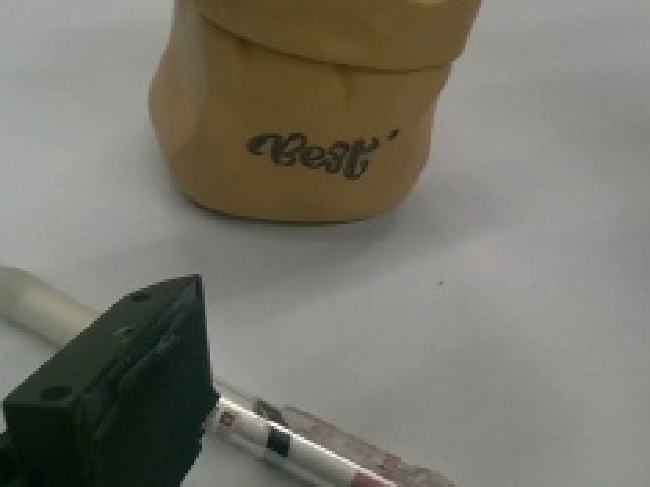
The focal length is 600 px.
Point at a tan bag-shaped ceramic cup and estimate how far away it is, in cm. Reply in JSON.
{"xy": [300, 81], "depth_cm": 14.1}
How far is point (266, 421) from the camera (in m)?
0.14
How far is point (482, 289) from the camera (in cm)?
19.1
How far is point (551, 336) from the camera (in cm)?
18.7
